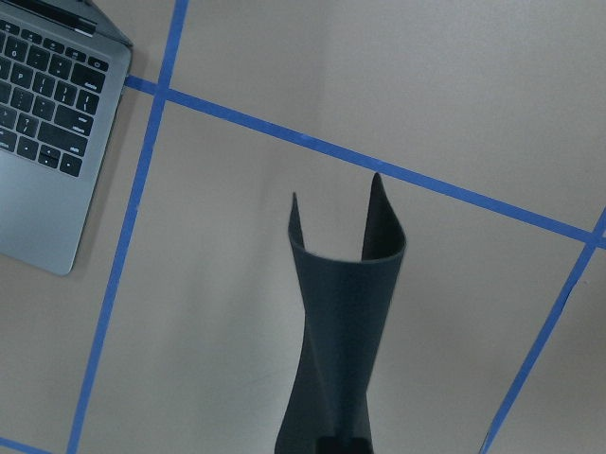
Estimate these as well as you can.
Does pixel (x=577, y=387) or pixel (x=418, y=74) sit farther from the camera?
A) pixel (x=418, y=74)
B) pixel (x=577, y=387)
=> B
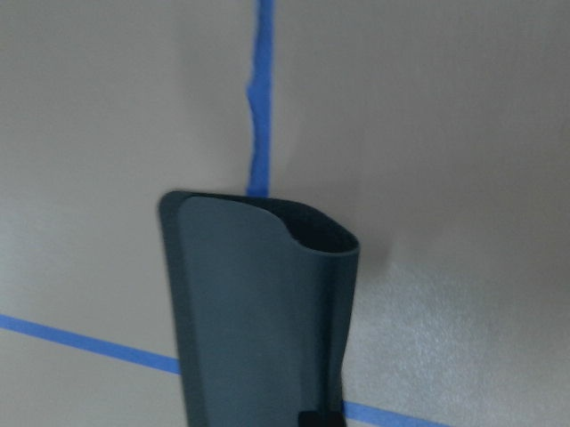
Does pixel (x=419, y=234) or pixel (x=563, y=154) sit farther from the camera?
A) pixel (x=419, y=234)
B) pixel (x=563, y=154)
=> A
